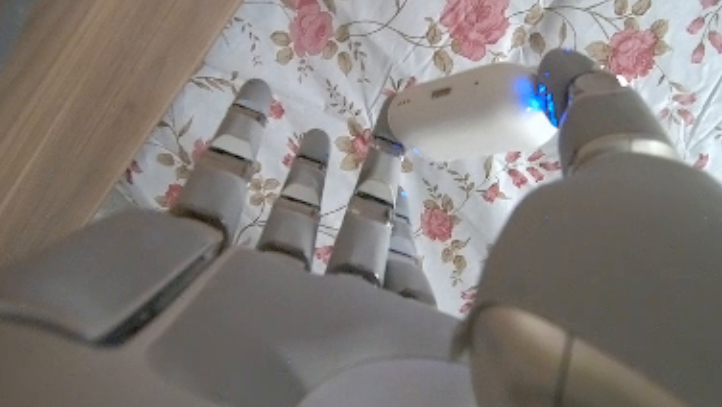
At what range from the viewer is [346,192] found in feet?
1.892

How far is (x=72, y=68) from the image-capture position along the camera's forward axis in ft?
1.119

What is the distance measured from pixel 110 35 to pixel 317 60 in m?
0.233

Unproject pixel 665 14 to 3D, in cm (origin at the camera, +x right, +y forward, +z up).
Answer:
(33.3, 43.1, 19.1)

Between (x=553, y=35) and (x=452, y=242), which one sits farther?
(x=452, y=242)

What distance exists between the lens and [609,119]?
8.5 cm

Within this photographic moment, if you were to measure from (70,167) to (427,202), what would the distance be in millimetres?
401

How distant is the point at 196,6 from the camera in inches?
16.30

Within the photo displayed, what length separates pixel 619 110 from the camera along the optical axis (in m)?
0.087

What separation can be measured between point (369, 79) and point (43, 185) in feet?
1.151

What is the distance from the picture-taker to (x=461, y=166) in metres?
0.532

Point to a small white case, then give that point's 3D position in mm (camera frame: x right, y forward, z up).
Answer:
(465, 112), at (33, 129, 26)

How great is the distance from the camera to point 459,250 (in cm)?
58.7

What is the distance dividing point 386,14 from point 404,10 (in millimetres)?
21

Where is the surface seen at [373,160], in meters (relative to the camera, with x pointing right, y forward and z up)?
(0.005, 0.156, 0.015)

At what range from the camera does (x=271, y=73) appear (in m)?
0.536

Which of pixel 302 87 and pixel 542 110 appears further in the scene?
pixel 302 87

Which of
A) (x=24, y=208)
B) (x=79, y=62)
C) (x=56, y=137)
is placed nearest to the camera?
(x=79, y=62)
